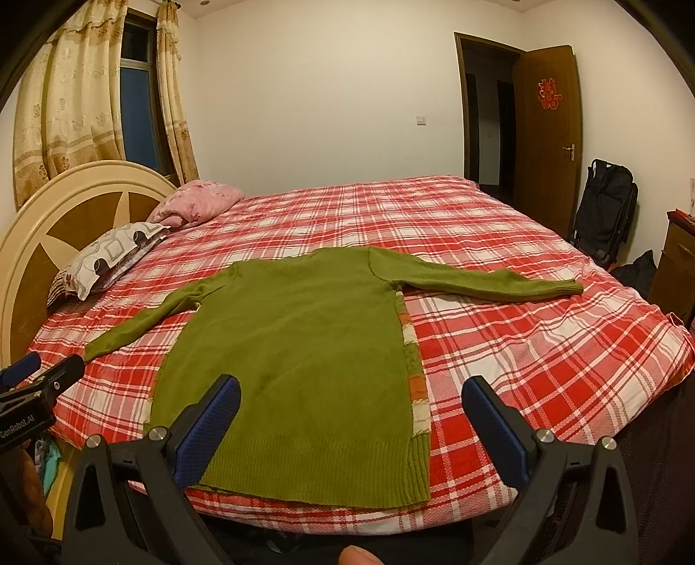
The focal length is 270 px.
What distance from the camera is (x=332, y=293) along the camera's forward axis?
1.606 feet

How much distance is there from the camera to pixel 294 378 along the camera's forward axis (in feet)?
1.098

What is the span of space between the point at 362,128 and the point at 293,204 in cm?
134.7

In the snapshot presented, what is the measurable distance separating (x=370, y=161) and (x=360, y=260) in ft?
6.241

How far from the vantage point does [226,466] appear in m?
0.237

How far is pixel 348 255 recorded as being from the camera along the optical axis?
60.6cm

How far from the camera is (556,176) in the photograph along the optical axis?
172.9 centimetres

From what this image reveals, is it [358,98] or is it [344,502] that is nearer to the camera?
[344,502]

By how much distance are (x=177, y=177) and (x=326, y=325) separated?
5.942 ft

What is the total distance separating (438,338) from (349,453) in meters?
0.204

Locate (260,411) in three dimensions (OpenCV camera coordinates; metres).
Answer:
(-0.110, 0.140, 0.297)

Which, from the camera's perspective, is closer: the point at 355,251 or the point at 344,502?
the point at 344,502

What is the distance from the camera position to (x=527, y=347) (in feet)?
0.999

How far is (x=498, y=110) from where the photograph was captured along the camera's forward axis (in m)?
2.952

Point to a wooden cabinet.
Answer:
(678, 270)

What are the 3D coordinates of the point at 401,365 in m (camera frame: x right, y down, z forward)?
(0.067, 0.086, 0.331)

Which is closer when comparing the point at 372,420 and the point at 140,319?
the point at 372,420

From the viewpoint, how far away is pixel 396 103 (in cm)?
185.2
